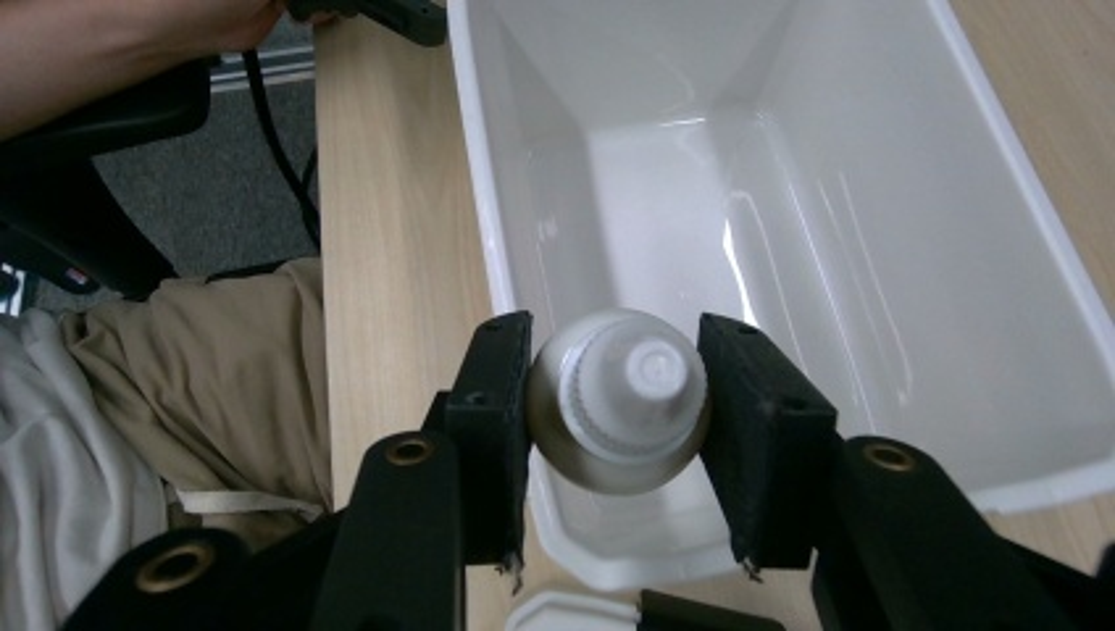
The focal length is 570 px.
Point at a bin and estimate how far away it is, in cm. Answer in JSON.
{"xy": [735, 169], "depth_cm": 32.8}
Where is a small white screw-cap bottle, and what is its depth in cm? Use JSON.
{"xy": [621, 398], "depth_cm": 8.2}
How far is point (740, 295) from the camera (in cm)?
30.8
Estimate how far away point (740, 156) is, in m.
0.33
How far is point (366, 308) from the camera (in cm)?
31.9
